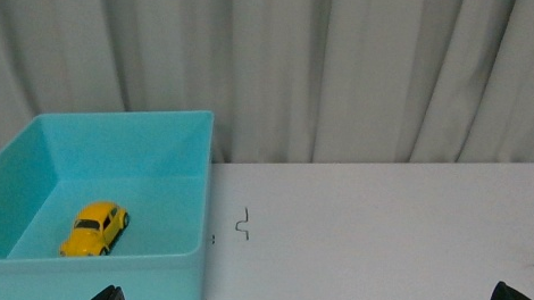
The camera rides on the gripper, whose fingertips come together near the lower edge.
The side of the gripper that the yellow car is on is the left.
